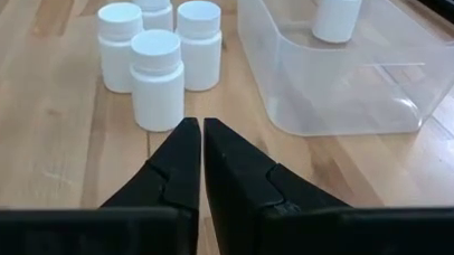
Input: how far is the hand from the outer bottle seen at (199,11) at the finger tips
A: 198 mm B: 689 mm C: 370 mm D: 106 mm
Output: A: 198 mm
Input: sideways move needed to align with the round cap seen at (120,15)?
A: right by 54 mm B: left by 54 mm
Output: B: left by 54 mm
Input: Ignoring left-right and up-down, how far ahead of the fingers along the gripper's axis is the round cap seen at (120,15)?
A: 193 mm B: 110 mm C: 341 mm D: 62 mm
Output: A: 193 mm
